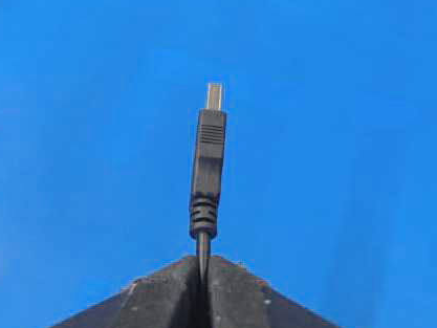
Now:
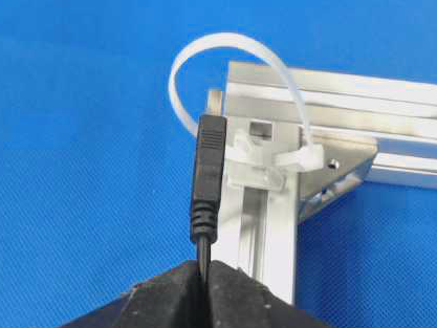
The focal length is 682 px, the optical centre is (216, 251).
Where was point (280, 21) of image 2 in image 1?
out of view
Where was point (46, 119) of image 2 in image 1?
[397, 106]
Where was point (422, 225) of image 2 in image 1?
out of view
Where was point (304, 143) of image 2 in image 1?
out of view
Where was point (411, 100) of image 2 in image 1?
out of view
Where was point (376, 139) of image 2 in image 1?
out of view
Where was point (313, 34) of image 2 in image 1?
out of view
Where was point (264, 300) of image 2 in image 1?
on the gripper
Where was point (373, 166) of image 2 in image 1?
out of view
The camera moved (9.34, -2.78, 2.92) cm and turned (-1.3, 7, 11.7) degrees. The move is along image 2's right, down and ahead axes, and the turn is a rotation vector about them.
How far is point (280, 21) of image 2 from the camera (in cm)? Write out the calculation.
Same point in image 1: out of view, so can't triangulate
Depth by eye ~ 29.9 cm
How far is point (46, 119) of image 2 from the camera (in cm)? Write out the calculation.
Same point in image 1: (397, 106)
Lens distortion: small
Without the rotation = (397, 106) rotated by (1.3, -7, -11.7) degrees = (278, 68)
Parallax in x = 278 - 46 = 232 px
Pixels from centre = 278 - 216 = 62 px
Depth = (focal length * move right - pixels from centre * move ahead) / parallax = (682 * 9.34 - 62 * 2.92) / 232 = (6369.88 - 181.04) / 232 = 6188.84 / 232 = 26.7 cm
